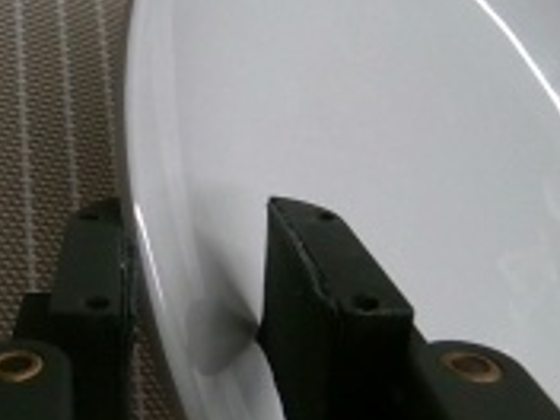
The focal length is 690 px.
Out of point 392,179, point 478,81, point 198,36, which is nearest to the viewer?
point 198,36

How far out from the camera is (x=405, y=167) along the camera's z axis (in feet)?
0.593

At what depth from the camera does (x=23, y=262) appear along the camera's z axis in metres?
0.147

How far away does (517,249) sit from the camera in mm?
202

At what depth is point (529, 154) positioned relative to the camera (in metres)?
0.219

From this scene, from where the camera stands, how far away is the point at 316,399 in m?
0.079

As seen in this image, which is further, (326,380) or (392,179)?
(392,179)

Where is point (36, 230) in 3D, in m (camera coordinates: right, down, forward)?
(-0.056, 0.005, 0.152)

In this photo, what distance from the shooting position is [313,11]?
0.167 m

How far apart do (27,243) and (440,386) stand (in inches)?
4.25

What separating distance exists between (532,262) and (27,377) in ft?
0.552

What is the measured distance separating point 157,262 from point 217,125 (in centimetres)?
4.3

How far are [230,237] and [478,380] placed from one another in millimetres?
51

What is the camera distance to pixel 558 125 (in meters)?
0.228

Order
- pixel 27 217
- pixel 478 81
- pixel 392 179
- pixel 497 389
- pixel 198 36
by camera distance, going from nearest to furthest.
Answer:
pixel 497 389 < pixel 198 36 < pixel 27 217 < pixel 392 179 < pixel 478 81

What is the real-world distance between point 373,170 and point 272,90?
39 mm

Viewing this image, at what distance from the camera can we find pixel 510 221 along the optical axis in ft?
0.669

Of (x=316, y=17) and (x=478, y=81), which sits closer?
(x=316, y=17)

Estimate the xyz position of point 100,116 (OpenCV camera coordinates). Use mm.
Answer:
(-47, -25, 177)

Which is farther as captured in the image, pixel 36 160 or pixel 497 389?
pixel 36 160

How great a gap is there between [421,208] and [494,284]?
0.030m

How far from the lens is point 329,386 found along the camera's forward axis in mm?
75

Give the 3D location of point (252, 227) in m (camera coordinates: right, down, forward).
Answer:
(-0.005, 0.003, 0.121)
